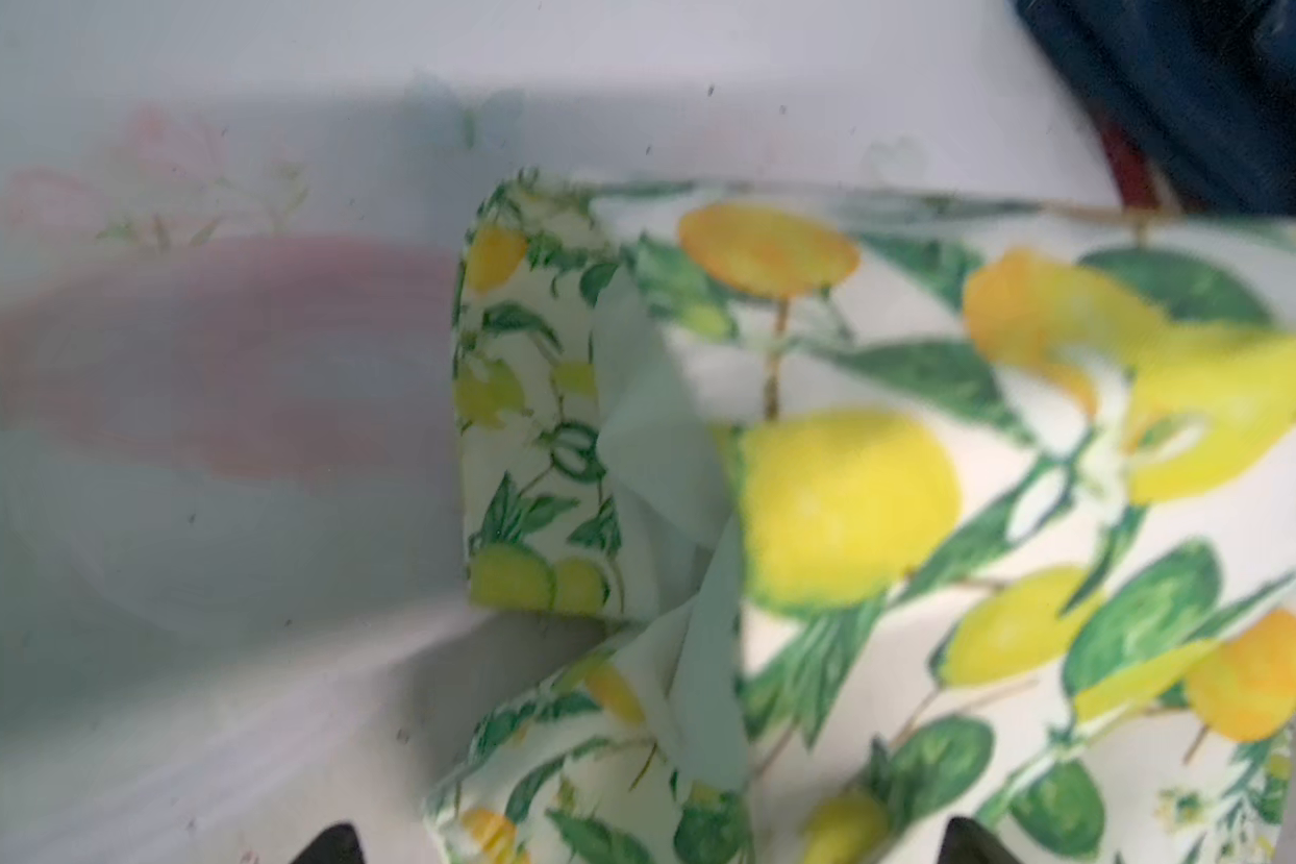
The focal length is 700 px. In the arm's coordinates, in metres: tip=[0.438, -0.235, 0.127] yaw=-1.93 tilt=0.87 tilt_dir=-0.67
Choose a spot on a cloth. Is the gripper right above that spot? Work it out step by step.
Cloth: at (1000, 503)
Where the gripper would land: (499, 784)
Error right in the image ≈ 0.023 m
Error up in the image ≈ 0.034 m
Image right, in the arm's axes = (cos(yaw), sin(yaw)) = (cos(-1.93), sin(-1.93)) = (-0.352, -0.936)
Image up, in the arm's axes = (-sin(yaw), cos(yaw)) = (0.936, -0.352)
Move = error right * image right + error up * image up = 0.023 * (-0.352, -0.936) + 0.034 * (0.936, -0.352) = (0.024, -0.033) m
Target = tip + move = (0.438, -0.235) + (0.024, -0.033) = (0.462, -0.268) m
Distance to move = sqrt(0.024^2 + (-0.033)^2) = 0.041 m
Lined up (within 0.02 m)? 0.041 >= 0.02, so no
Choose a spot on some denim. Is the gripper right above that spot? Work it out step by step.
Denim: at (1271, 26)
Where the gripper would land: (499, 784)
Error right in the image ≈ 0.329 m
Error up in the image ≈ 0.298 m
Image right, in the arm's axes = (cos(yaw), sin(yaw)) = (cos(-1.93), sin(-1.93)) = (-0.352, -0.936)
Image up, in the arm's axes = (-sin(yaw), cos(yaw)) = (0.936, -0.352)
Move = error right * image right + error up * image up = 0.329 * (-0.352, -0.936) + 0.298 * (0.936, -0.352) = (0.163, -0.413) m
Target = tip + move = (0.438, -0.235) + (0.163, -0.413) = (0.601, -0.648) m
Distance to move = sqrt(0.163^2 + (-0.413)^2) = 0.444 m
Lined up (within 0.02 m)? 0.444 >= 0.02, so no
